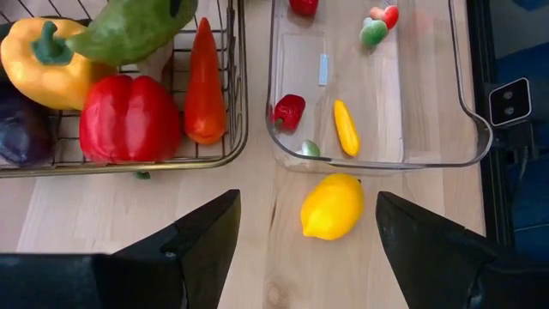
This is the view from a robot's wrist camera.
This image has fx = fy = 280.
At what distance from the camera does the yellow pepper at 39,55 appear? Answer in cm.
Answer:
22.6 cm
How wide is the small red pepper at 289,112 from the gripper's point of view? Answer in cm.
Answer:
2.8 cm
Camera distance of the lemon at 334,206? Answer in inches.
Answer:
9.8 in
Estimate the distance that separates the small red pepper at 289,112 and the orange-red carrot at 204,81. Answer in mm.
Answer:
88 mm
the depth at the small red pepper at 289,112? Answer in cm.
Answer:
28.1 cm
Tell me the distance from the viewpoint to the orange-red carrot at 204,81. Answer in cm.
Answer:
26.7 cm
